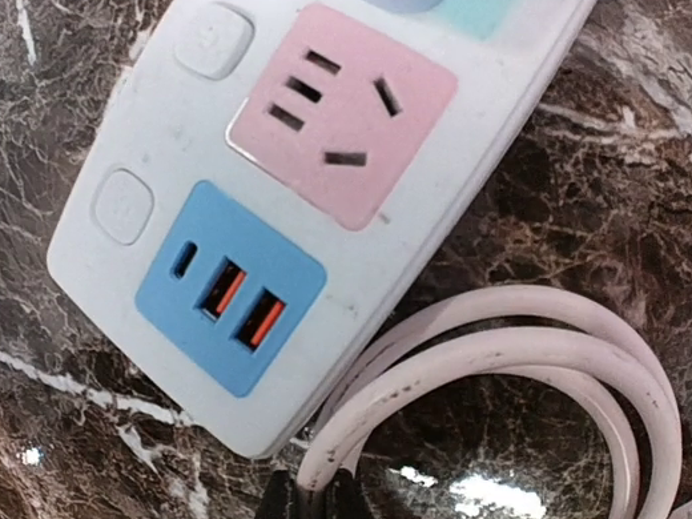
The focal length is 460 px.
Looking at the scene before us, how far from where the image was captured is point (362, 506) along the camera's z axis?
7.7 centimetres

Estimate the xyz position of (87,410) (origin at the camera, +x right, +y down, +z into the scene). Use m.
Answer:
(-0.093, 0.055, 0.141)

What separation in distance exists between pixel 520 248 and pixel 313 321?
53mm

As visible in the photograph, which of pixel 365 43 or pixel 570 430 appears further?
pixel 570 430

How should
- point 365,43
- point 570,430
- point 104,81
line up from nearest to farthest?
point 365,43, point 570,430, point 104,81

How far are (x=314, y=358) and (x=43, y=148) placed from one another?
129mm

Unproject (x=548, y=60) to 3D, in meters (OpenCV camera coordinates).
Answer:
(0.037, -0.035, 0.071)

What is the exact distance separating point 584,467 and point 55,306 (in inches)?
6.96

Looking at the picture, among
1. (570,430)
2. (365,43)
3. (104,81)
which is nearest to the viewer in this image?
(365,43)

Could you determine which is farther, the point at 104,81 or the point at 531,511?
the point at 104,81

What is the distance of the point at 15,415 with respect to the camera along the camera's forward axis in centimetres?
15.4

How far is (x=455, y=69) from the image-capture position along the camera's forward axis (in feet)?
0.245

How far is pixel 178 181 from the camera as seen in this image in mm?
89

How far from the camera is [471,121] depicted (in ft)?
0.246

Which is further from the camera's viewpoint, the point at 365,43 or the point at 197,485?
the point at 197,485

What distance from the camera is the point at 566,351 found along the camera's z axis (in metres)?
0.084

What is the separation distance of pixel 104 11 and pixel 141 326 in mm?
112

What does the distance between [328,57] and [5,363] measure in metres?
0.178

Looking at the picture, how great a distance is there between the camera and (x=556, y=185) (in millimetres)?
99

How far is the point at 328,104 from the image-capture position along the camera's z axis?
80 mm

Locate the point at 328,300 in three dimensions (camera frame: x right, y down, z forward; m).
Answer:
(-0.003, 0.007, 0.084)

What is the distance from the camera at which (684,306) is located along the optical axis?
93 millimetres

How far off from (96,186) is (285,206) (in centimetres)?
4.8
